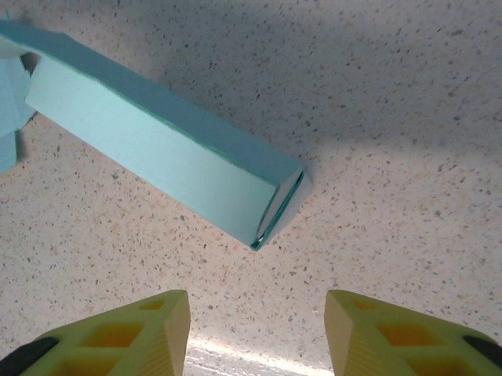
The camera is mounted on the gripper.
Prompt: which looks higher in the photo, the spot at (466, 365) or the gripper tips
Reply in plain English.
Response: The gripper tips are higher in the photo.

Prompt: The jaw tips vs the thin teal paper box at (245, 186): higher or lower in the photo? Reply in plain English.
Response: The jaw tips are lower in the photo.

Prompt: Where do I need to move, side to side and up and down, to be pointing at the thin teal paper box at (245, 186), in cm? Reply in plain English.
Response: Roughly 0.5 cm left and 1.4 cm up.

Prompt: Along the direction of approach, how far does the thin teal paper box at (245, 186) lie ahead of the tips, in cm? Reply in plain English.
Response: Approx. 5.6 cm.

